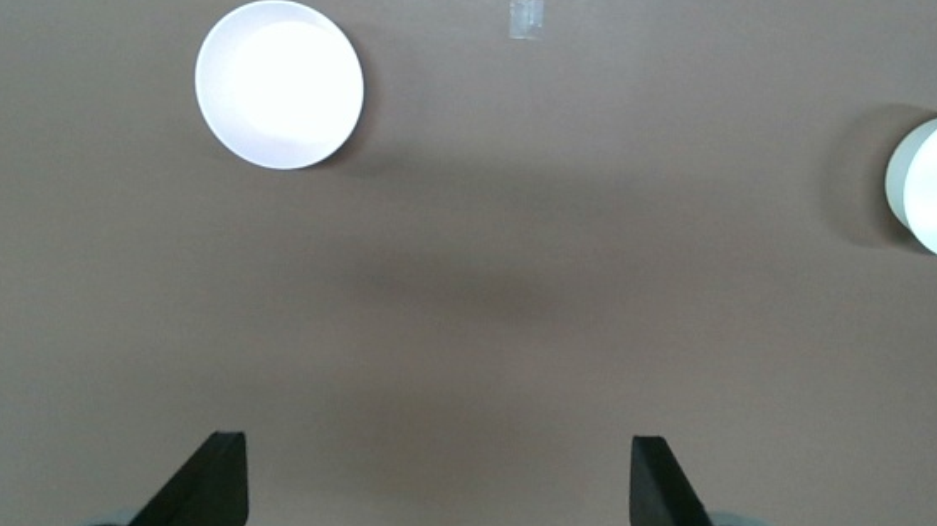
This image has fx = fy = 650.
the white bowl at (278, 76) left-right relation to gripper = left
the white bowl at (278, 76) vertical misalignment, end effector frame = up: 129 millimeters
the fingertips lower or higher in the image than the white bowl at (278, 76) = lower
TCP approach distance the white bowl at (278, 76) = 349 millimeters
